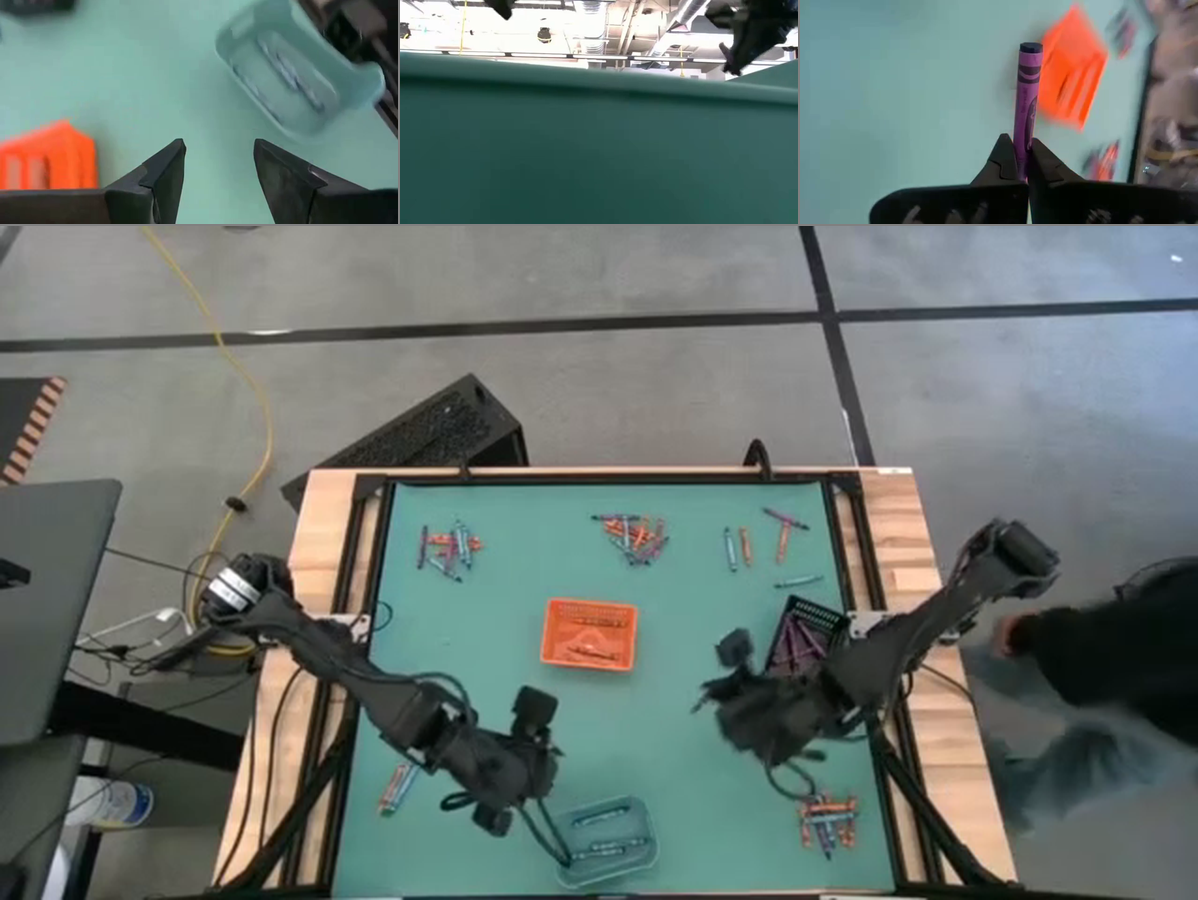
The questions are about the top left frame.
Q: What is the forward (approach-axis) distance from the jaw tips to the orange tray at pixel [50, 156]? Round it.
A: 17 cm
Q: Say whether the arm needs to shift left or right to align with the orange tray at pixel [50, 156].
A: left
